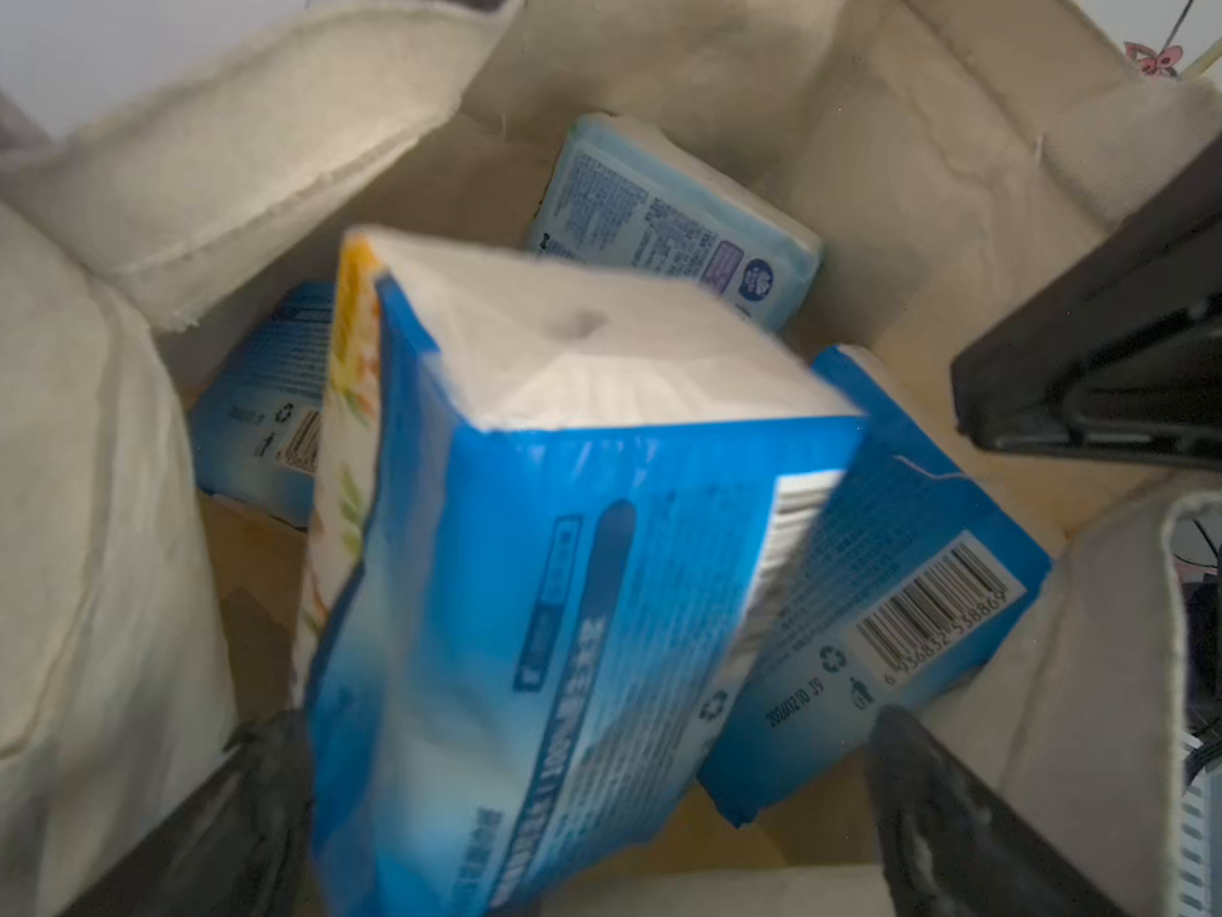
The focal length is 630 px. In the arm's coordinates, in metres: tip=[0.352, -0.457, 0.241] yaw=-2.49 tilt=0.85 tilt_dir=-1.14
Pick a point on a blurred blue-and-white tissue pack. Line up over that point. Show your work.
Blurred blue-and-white tissue pack: pixel (558, 574)
Where the gripper would land: (575, 734)
Gap right in the picture ~ -0.008 m
Gap up in the picture ~ 0.022 m
Picture right, in the arm's axes = (cos(yaw), sin(yaw)) = (cos(-2.49), sin(-2.49)) = (-0.795, -0.606)
Picture up, in the arm's axes = (-sin(yaw), cos(yaw)) = (0.606, -0.795)
Move = gap right * picture right + gap up * picture up = -0.008 * (-0.795, -0.606) + 0.022 * (0.606, -0.795) = (0.020, -0.013) m
Target = tip + move = (0.352, -0.457) + (0.020, -0.013) = (0.372, -0.470) m
Distance to move = sqrt(0.020**2 + (-0.013)**2) = 0.024 m
Lined up before the move (within 0.02 m)? 0.024 >= 0.02, so no
